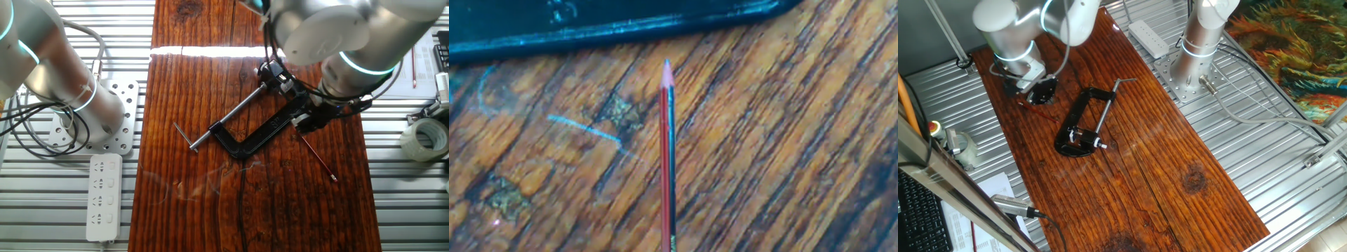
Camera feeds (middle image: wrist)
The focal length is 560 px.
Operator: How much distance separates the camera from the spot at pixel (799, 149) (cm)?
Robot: Around 31.2 centimeters.
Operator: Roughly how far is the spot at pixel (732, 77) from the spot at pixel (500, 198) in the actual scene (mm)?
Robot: The distance is about 142 millimeters.
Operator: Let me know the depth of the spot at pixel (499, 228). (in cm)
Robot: It's roughly 30.8 centimeters from the lens.
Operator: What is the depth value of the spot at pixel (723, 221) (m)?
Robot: Maybe 0.311 meters.
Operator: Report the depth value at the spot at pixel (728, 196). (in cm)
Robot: 31.1 centimeters from the camera.
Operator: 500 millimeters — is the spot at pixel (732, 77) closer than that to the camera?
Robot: Yes.
